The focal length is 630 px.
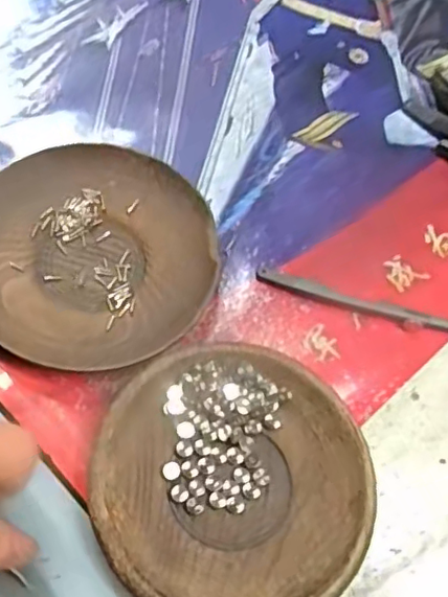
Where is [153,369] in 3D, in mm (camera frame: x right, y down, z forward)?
(-30, 30, 261)

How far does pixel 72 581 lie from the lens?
22.7 centimetres

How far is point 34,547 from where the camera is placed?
0.736 feet

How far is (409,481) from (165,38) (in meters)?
0.267

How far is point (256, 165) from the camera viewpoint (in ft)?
1.102

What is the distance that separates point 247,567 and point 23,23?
1.028 ft

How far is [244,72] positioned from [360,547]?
0.254m

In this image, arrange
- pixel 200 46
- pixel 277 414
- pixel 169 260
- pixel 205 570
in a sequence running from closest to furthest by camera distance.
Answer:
pixel 205 570
pixel 277 414
pixel 169 260
pixel 200 46

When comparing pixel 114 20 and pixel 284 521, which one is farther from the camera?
pixel 114 20

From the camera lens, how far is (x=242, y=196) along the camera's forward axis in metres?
0.326

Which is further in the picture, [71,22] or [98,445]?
[71,22]

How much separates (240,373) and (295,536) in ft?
0.232

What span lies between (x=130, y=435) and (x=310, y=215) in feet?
0.475

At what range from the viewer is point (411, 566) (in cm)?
24.9

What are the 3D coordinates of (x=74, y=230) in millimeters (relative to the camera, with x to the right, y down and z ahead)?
(-72, -32, 303)

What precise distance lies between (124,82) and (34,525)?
0.783 feet

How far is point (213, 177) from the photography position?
0.329 metres

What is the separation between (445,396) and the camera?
284 millimetres

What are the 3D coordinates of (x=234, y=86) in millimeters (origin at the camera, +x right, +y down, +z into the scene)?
(4, -110, 358)

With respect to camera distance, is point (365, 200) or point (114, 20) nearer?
point (365, 200)

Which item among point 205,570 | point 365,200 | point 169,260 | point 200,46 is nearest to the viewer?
point 205,570

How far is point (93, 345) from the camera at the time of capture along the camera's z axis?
27.4 centimetres

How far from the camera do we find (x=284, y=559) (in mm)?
235
